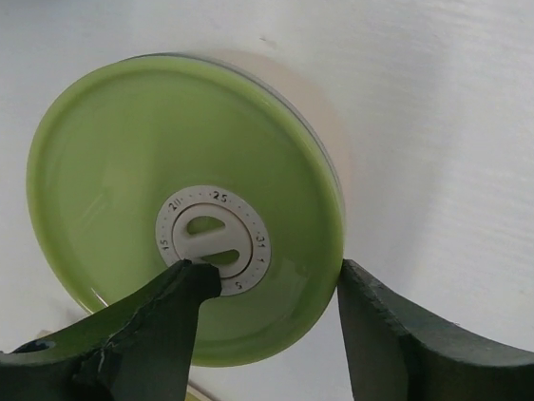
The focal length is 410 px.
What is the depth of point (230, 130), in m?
0.13
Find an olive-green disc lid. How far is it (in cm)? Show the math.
Location: (167, 131)
Edges: (39, 127), (335, 277)
Span in pixels = sqrt((335 - 39)**2 + (277 - 127)**2) = 332 px
Actual span ~ 11.2 cm
Distance from the camera = focal length * actual span / span in pixels = 410 * 11.2 / 332 = 13.8 cm
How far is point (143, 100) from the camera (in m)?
0.13
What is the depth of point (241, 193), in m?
0.14
